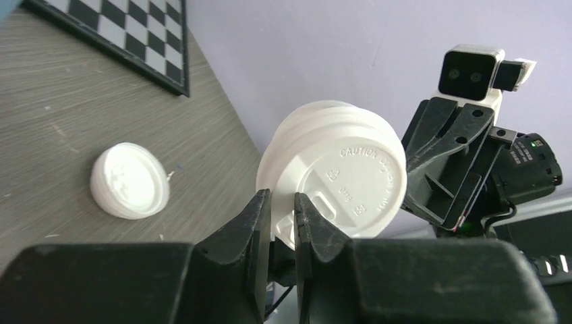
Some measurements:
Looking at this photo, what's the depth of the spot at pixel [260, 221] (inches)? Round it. The depth is 4 in.
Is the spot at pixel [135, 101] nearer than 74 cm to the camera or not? Yes
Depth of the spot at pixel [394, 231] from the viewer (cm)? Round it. Its depth is about 74 cm.
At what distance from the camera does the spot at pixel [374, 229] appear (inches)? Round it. Around 6 in.
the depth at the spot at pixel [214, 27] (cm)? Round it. The spot at pixel [214, 27] sits about 63 cm away.
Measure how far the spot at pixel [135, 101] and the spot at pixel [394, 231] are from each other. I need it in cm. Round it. Around 64 cm.
